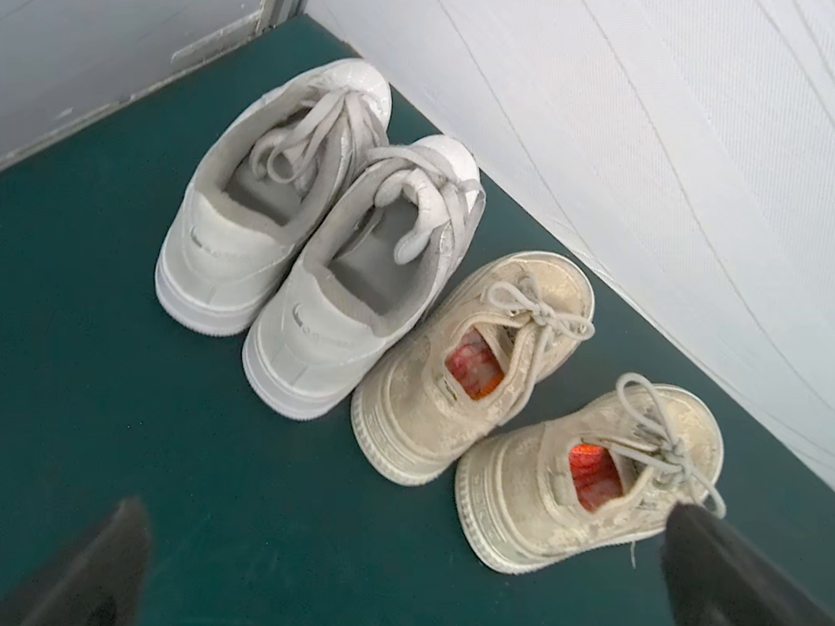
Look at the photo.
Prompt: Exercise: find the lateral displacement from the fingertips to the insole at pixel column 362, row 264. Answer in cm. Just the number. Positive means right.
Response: -2.7

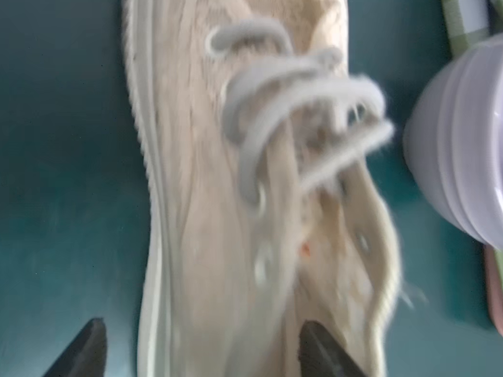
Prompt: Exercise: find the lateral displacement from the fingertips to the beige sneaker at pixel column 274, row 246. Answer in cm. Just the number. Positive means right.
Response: 1.7

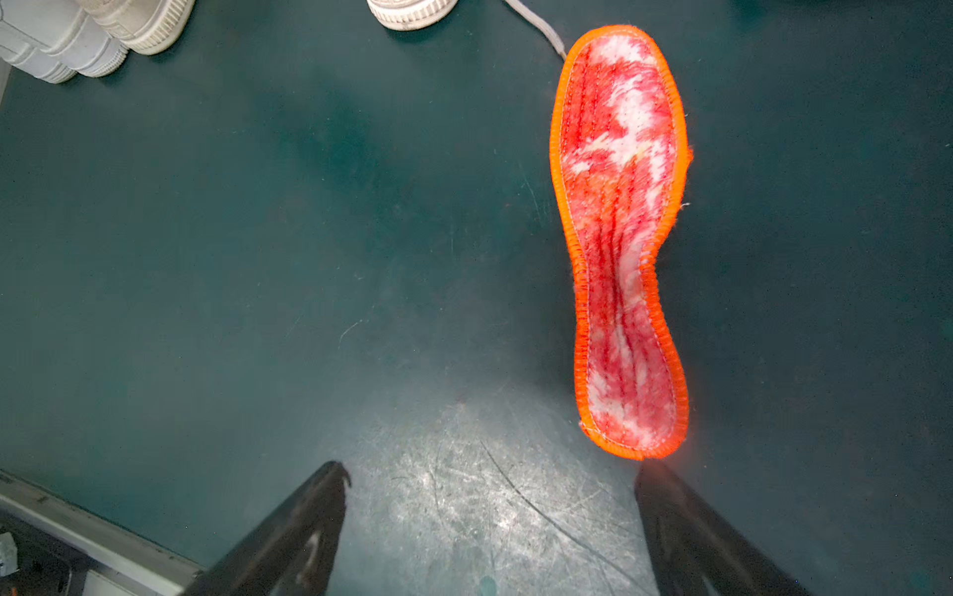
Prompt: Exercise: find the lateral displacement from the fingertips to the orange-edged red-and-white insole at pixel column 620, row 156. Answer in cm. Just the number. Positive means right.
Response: 7.6

